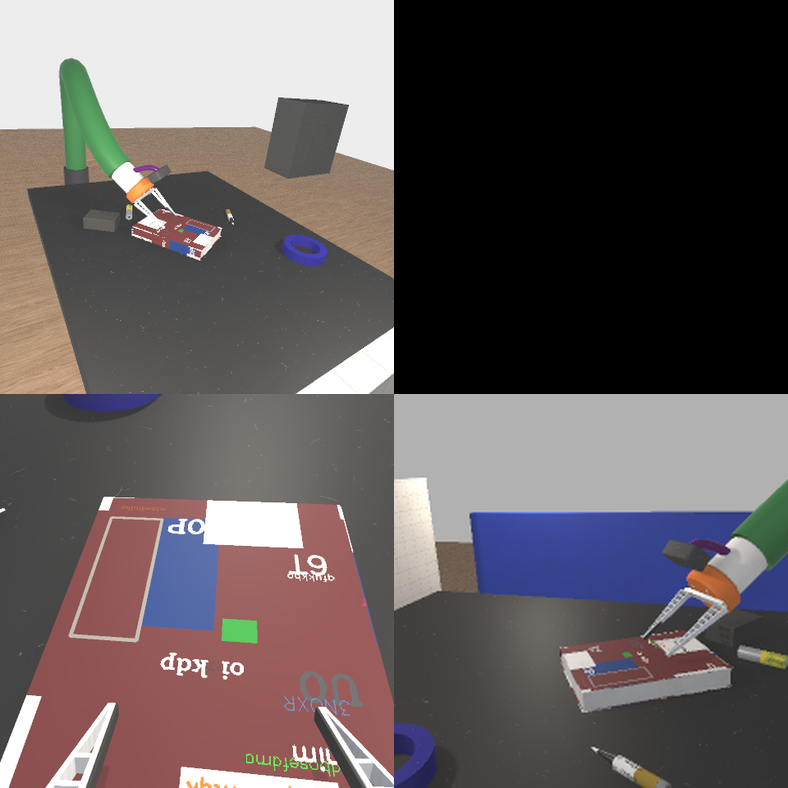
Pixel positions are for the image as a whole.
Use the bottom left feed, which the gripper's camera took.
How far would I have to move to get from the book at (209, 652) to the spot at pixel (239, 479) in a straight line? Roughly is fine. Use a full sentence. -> In the real scene, the book at (209, 652) and the spot at pixel (239, 479) are separated by 6 inches, point to point.
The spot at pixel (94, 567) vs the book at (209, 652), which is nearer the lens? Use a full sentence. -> Of the two, the spot at pixel (94, 567) and the book at (209, 652), the one nearest the camera is the book at (209, 652).
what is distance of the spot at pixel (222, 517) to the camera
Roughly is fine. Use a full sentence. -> In this image, the depth of the spot at pixel (222, 517) is roughly 7 inches.
